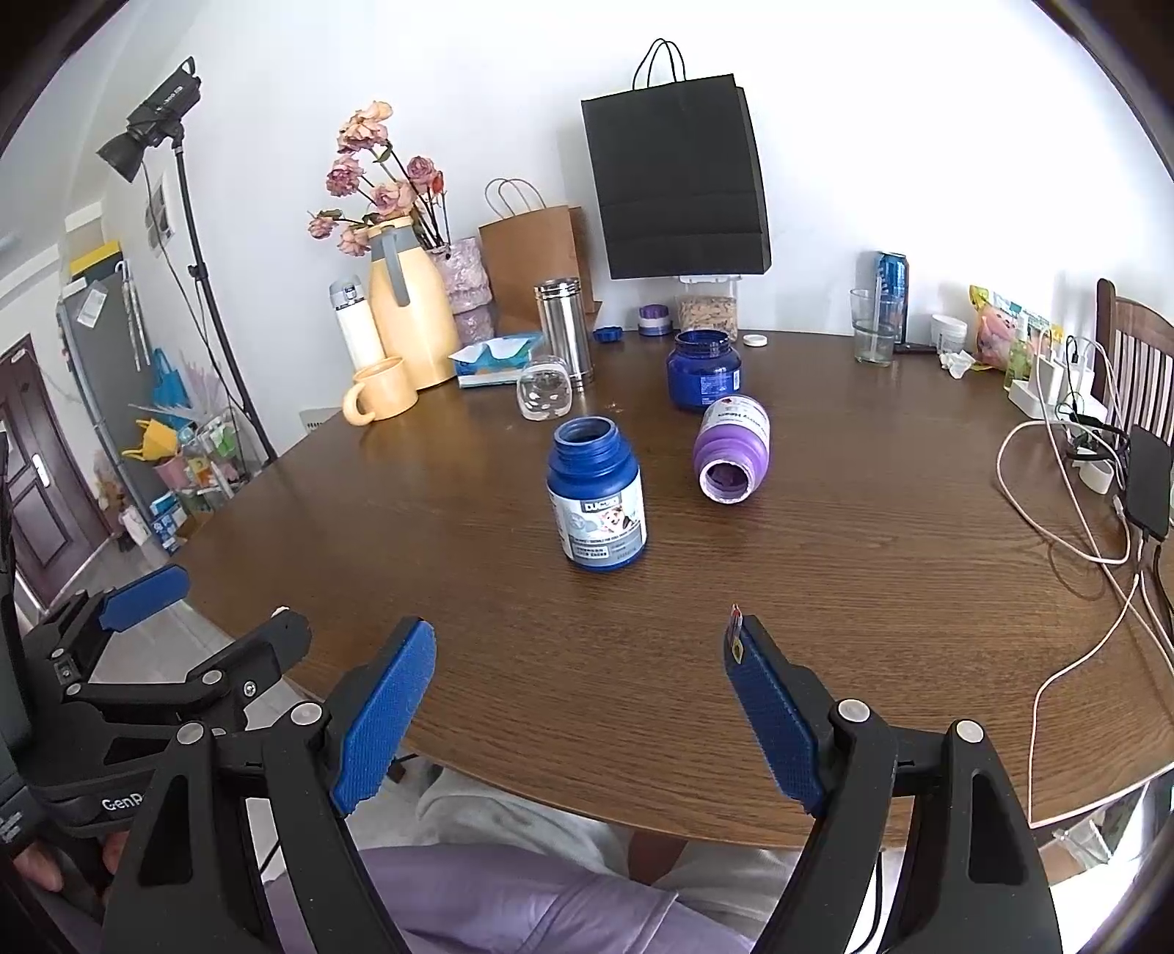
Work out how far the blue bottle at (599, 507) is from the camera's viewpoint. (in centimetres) about 28.6 centimetres
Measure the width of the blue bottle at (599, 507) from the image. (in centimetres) about 6.1 centimetres
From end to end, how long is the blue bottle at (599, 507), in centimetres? about 10.8 centimetres
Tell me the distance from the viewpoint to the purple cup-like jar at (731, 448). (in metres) about 0.324 metres
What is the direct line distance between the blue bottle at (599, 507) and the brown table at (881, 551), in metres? about 0.219 metres
